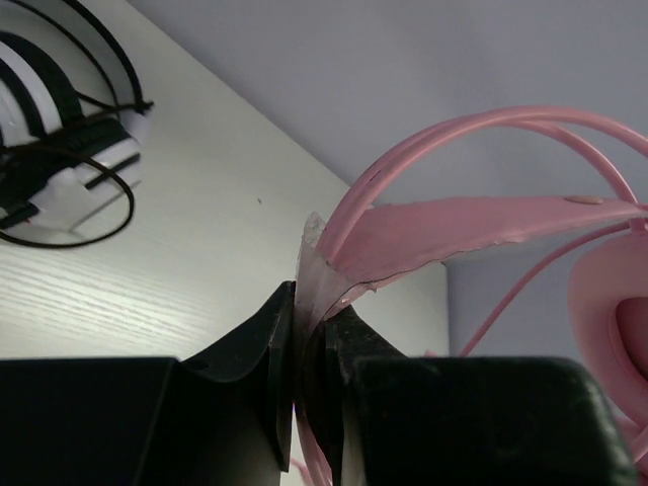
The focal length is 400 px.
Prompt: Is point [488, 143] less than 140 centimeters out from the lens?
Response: Yep

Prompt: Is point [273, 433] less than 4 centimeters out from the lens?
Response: Nope

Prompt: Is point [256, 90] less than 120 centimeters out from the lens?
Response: Yep

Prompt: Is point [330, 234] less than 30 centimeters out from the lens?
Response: Yep

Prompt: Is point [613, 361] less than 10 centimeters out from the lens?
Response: Nope

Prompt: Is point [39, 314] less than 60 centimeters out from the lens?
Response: Yep

